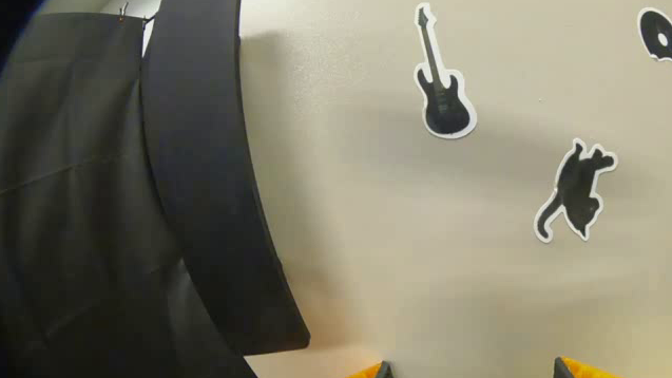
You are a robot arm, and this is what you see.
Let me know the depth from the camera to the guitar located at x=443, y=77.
Depth: 114 millimetres.
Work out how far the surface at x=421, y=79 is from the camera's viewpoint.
116 millimetres from the camera.
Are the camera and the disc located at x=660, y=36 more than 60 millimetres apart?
Yes
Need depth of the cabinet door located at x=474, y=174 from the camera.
The camera is 118 millimetres from the cabinet door located at x=474, y=174.
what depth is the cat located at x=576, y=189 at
It's 113 millimetres away.
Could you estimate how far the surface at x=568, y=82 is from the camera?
It's roughly 106 millimetres from the lens.
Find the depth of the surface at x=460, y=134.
It's roughly 117 millimetres from the lens.
